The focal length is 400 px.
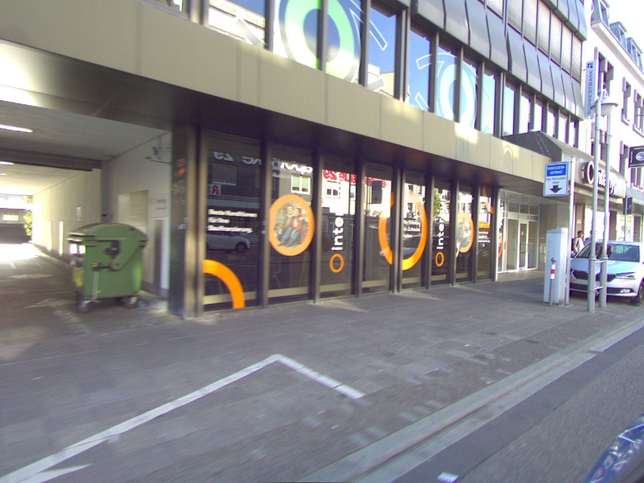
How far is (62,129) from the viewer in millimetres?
6990

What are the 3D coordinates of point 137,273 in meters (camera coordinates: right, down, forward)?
(-3.20, 0.54, 6.84)

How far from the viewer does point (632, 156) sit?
77.7 ft

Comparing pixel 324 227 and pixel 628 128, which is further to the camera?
pixel 628 128

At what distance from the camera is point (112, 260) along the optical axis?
6484 mm

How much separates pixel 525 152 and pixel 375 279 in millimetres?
5219

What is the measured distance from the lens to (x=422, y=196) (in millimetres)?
10790

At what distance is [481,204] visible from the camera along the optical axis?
1341 cm

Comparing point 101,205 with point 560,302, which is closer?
point 560,302

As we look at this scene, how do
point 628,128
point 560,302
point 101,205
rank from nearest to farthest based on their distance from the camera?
point 560,302
point 101,205
point 628,128

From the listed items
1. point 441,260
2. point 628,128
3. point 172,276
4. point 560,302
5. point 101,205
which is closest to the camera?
point 172,276

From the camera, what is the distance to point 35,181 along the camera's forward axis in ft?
51.9

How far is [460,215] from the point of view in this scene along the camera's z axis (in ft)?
38.3

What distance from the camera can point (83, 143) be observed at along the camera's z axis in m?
8.20

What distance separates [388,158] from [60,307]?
6.92 metres

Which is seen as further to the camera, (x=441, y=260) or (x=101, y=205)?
(x=441, y=260)

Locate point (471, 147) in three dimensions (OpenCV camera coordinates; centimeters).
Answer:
(324, -196, 877)

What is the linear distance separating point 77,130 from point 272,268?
4.44 metres

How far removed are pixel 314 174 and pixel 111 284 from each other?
13.5 feet

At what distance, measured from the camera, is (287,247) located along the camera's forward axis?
7.58m

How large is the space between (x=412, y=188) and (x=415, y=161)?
3.37ft

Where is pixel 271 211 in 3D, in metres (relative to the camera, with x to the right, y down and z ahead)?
(-0.92, -0.52, 7.30)

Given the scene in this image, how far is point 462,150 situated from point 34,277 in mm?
10815
